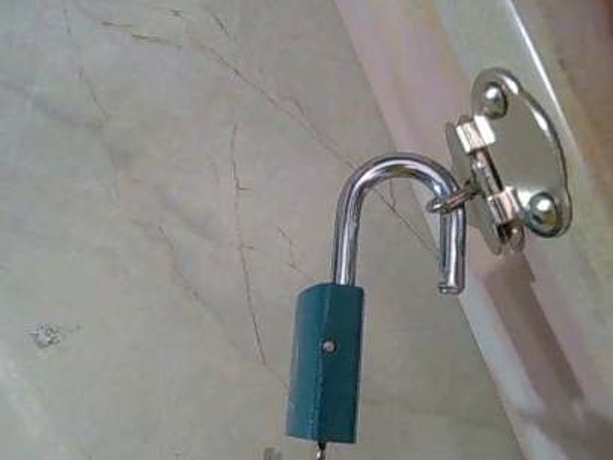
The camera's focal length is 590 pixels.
[INFO] pixel <545, 124> range from camera (cm): 7.2
[INFO] pixel <56, 21> depth estimate (cm): 16.0
[INFO] depth to pixel <39, 311> (cm): 14.8
[INFO] pixel <515, 61> camera distance (cm): 7.5
[INFO] depth reading for pixel <226, 42> (cm): 16.0
[INFO] pixel <137, 272> depth (cm): 15.0
